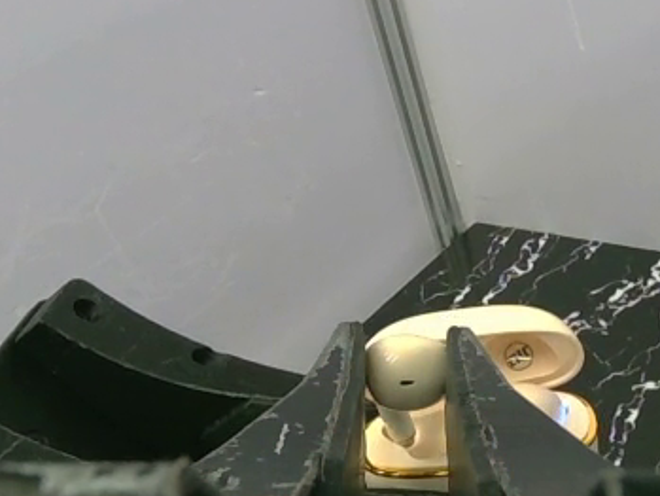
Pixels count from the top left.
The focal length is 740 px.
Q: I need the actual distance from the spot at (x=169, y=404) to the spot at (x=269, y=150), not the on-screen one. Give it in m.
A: 0.605 m
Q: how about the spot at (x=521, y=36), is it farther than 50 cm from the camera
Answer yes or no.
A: Yes
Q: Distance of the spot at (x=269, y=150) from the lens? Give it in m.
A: 0.777 m
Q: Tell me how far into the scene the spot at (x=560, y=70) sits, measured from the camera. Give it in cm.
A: 74.0 cm
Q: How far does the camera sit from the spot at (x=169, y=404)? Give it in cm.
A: 19.0 cm
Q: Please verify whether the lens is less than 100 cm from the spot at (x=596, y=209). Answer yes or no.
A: Yes
